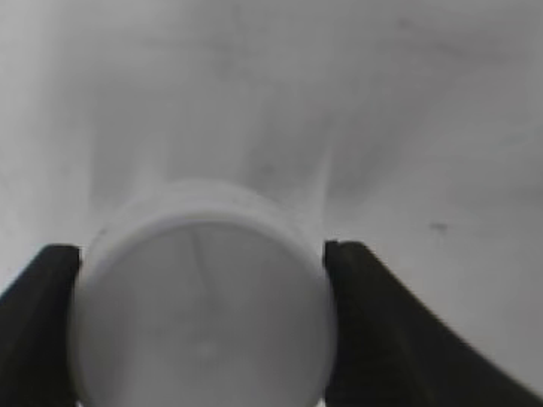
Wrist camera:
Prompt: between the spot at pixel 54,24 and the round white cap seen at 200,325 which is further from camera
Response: The spot at pixel 54,24

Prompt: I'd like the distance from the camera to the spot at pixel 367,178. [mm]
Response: Roughly 133 millimeters

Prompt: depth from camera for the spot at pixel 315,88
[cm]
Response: Roughly 12.8 centimeters

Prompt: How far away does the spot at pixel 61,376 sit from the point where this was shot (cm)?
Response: Roughly 10.1 centimeters

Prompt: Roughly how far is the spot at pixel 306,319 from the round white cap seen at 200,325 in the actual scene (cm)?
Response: Roughly 1.5 centimeters

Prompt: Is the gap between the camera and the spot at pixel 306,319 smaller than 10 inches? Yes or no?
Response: Yes

